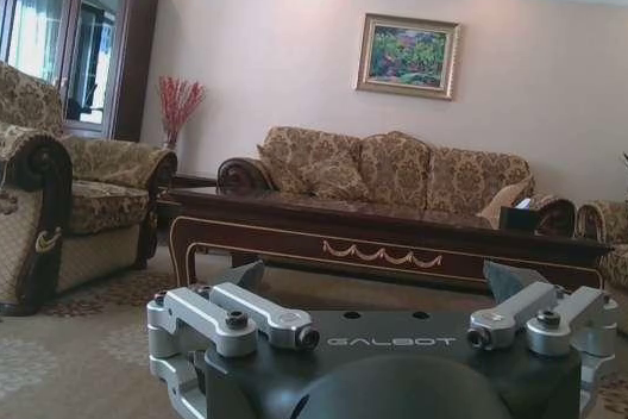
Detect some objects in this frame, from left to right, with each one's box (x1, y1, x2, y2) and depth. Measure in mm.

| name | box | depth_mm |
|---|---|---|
| beige patterned cushion | [68, 181, 149, 234] | 1913 |
| dark wooden coffee table | [169, 188, 610, 290] | 1780 |
| brown floral sofa | [218, 127, 574, 236] | 3549 |
| beige patterned cushion | [263, 127, 360, 170] | 3585 |
| beige patterned cushion | [302, 154, 369, 201] | 3344 |
| framed painting | [356, 14, 460, 100] | 3878 |
| beige patterned cushion | [359, 132, 429, 210] | 3555 |
| beige patterned cushion | [426, 148, 530, 214] | 3487 |
| beige patterned cushion | [477, 179, 532, 229] | 3110 |
| black tissue box | [500, 207, 539, 233] | 1930 |

